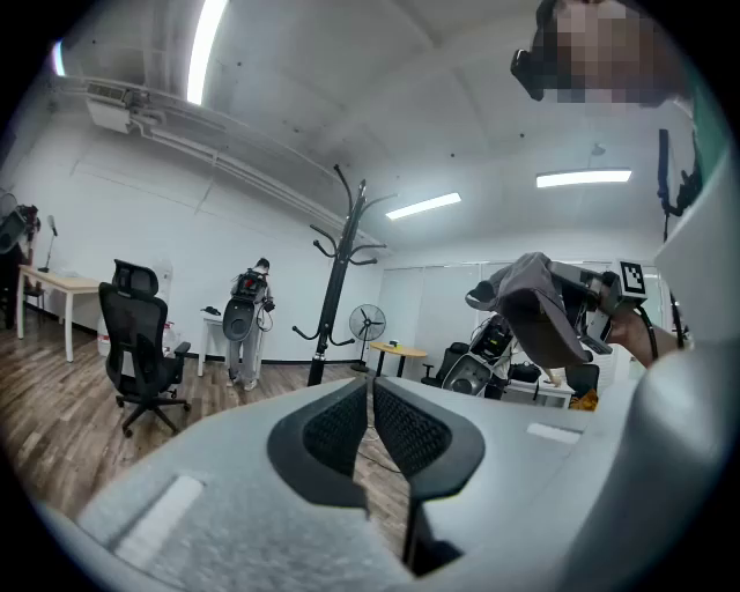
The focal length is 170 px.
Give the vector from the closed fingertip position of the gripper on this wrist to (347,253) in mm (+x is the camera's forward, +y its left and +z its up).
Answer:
(570, 99, 211)

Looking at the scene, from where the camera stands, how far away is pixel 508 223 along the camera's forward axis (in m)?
2.681

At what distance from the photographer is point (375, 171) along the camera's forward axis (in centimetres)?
301.8

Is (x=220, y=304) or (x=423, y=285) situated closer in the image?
(x=220, y=304)

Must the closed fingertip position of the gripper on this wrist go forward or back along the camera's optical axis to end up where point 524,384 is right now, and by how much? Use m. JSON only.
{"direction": "forward", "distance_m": 1.403}

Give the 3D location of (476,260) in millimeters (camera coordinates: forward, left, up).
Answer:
(2926, -1976, 606)

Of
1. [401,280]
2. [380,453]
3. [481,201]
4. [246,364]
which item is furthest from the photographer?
[401,280]

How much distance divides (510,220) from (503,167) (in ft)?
3.336

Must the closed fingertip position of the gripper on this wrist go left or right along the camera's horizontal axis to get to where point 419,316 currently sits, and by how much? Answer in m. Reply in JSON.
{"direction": "right", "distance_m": 0.959}

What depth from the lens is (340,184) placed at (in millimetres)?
2979

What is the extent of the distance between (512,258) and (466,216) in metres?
1.237

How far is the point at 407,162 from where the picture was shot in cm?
265.4

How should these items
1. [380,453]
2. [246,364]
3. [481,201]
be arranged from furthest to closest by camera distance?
[481,201], [246,364], [380,453]

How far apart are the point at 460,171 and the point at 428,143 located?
770 millimetres

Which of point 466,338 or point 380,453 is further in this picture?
point 466,338

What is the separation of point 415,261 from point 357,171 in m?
2.260

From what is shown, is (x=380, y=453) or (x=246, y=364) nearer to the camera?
(x=380, y=453)

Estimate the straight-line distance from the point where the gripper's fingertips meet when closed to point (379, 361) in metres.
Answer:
2.993

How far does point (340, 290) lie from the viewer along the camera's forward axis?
69.3cm

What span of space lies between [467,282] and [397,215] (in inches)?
68.22

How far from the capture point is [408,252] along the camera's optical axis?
4.013 m

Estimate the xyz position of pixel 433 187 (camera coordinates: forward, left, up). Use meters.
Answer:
(3.009, -1.223, 2.065)

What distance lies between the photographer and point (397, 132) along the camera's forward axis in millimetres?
2107

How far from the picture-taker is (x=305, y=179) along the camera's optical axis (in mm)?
2777

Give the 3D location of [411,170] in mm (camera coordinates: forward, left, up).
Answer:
(2820, -756, 2289)

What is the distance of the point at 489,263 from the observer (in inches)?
107.78

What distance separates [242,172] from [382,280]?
3.552 metres
